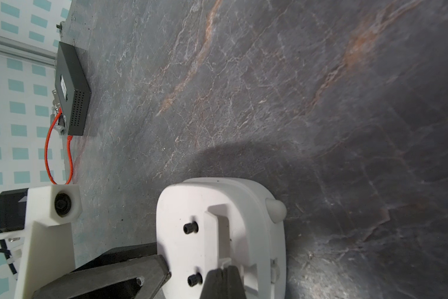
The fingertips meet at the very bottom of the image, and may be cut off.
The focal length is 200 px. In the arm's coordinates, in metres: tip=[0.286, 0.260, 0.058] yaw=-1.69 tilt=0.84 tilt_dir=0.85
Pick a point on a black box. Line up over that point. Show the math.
Black box: at (71, 84)
Going straight down, the gripper lands at: (243, 272)
Error right in the image ≈ -0.390 m
Error up in the image ≈ 0.190 m
Image right, in the arm's axes = (cos(yaw), sin(yaw)) = (cos(-1.69), sin(-1.69)) = (-0.119, -0.993)
Image up, in the arm's axes = (-sin(yaw), cos(yaw)) = (0.993, -0.119)
Move = error right · image right + error up · image up = -0.390 · (-0.119, -0.993) + 0.190 · (0.993, -0.119) = (0.235, 0.365) m
Target = tip + move = (0.286, 0.260) + (0.235, 0.365) = (0.521, 0.625) m
Distance to move = √(0.235² + 0.365²) = 0.434 m
Already lined up (within 0.02 m)? 0.434 ≥ 0.02, so no
